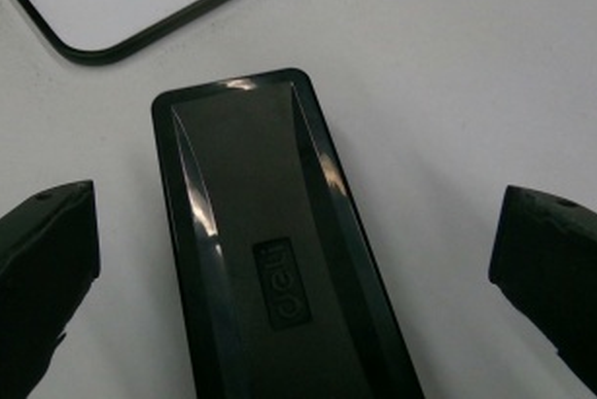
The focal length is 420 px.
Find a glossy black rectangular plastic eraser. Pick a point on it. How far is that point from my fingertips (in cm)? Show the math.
Where the fingertips would meet: at (283, 189), depth ≈ 11.2 cm
Glossy black rectangular plastic eraser: at (294, 335), depth ≈ 9.9 cm
Ahead = object depth - fingertip depth = 9.9 - 11.2 = -1.3 cm
Right of the fingertips ≈ 0.2 cm
Down from the fingertips ≈ 3.3 cm
Distance = √(ahead² + right² + down²) = √((-1.3)² + 0.2² + 3.3²) = 3.6 cm
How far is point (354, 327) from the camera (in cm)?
10.0
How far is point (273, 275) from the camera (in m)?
0.105
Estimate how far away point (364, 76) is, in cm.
16.3
